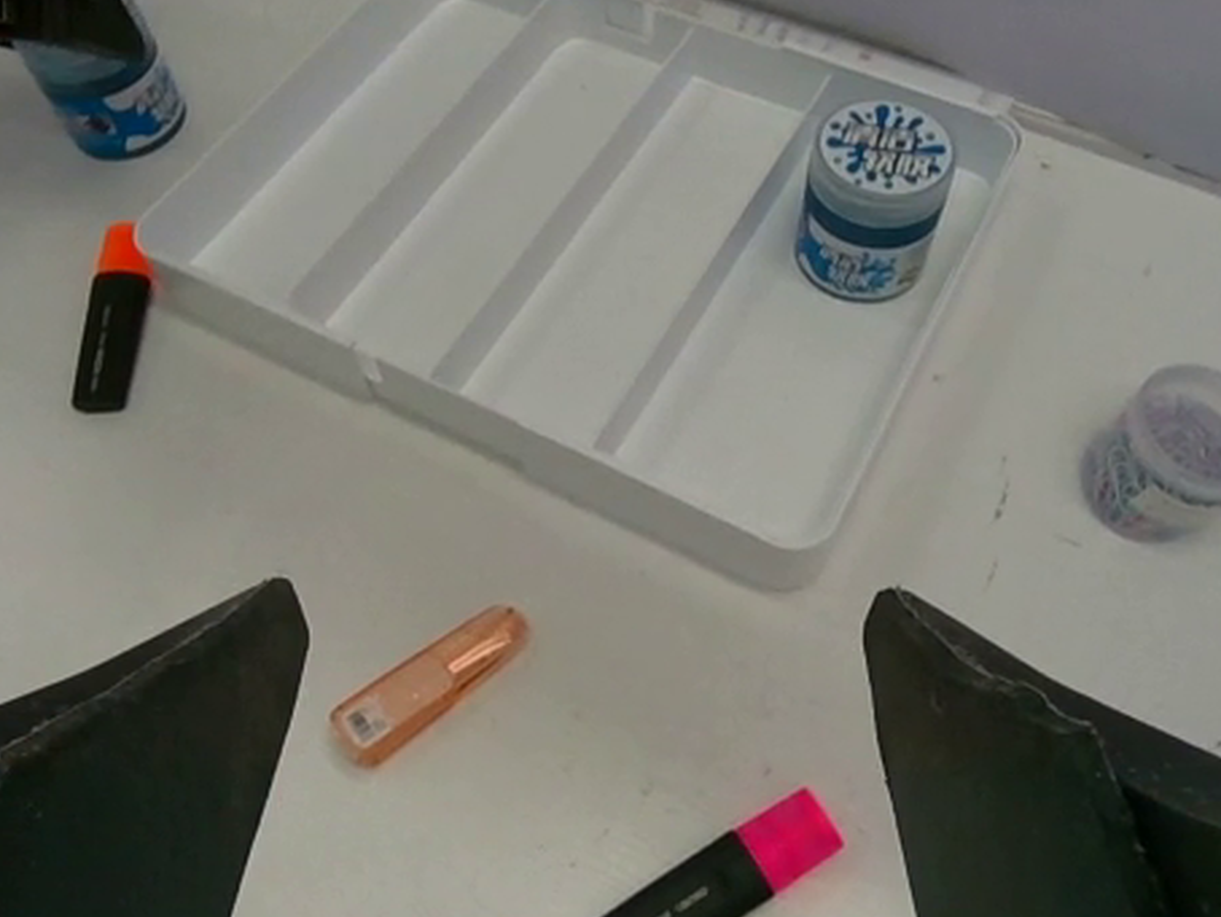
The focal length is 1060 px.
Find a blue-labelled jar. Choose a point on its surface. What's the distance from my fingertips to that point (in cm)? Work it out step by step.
Where the fingertips would meet: pixel (582, 612), depth: about 14.9 cm
Blue-labelled jar: pixel (880, 170), depth: about 45.6 cm
Forward = object depth - fingertip depth = 45.6 - 14.9 = 30.7 cm
Right of the fingertips: about 11.6 cm
Down from the fingertips: about -15.7 cm
Total distance = sqrt(forward^2 + right^2 + down^2) = sqrt(30.7^2 + 11.6^2 + (-15.7)^2) = 36.4 cm
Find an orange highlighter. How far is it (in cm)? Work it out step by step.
Location: (402, 700)
Opposite edges: (342, 747), (520, 613)
Size in pixels = sqrt((520 - 342)^2 + (747 - 613)^2) = 223 px
Real size: about 8.6 cm
Distance from the camera = focal length * real size / size in pixels = 1060 * 8.6 / 223 = 40.9 cm
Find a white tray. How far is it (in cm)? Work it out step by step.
Location: (504, 216)
Opposite edges: (296, 73), (912, 362)
Size in pixels = sqrt((912 - 296)^2 + (362 - 73)^2) = 680 px
Real size: about 36.1 cm
Distance from the camera = focal length * real size / size in pixels = 1060 * 36.1 / 680 = 56.3 cm
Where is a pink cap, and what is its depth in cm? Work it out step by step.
Location: (792, 840)
Opposite edges: (757, 860), (827, 816)
Size in pixels = sqrt((827 - 757)^2 + (860 - 816)^2) = 83 px
Real size: about 3.0 cm
Distance from the camera = focal length * real size / size in pixels = 1060 * 3.0 / 83 = 38.3 cm
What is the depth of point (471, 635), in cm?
42.4
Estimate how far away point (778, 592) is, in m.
0.441
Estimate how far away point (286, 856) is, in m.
0.394
